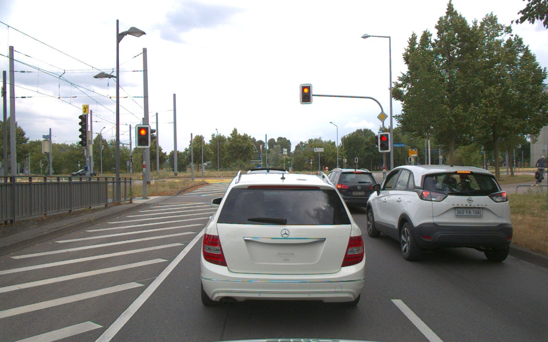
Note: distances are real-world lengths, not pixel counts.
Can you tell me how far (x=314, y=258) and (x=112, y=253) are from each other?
511cm

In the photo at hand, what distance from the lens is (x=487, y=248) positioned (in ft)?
25.0

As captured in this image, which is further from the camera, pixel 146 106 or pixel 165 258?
pixel 146 106

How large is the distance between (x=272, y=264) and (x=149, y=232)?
711 centimetres

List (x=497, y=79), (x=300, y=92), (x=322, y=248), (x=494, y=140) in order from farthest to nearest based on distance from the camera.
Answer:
1. (x=494, y=140)
2. (x=497, y=79)
3. (x=300, y=92)
4. (x=322, y=248)

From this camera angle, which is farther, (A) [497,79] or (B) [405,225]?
(A) [497,79]

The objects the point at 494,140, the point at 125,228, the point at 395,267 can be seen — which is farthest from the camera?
the point at 494,140

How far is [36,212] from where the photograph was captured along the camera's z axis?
10.3 m

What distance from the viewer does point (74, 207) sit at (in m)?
12.5

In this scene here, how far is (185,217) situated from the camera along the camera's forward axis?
13985 mm

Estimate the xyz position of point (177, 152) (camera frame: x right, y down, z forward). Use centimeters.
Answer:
(-1101, -161, 5017)

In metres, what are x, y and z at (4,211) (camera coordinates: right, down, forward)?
(-5.45, 0.81, 9.19)

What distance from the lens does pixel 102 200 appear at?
14727 mm

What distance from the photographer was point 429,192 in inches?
299

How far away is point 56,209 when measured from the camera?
11.4m

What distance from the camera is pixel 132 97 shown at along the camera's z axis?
29866 millimetres

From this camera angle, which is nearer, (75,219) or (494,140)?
(75,219)

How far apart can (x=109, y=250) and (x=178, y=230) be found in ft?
8.49

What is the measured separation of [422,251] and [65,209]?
8954mm

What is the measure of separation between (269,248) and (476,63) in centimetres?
3256

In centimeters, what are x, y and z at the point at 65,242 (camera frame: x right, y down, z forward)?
(-428, 141, 925)

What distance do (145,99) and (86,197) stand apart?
17.3m

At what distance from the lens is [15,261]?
7.43 metres
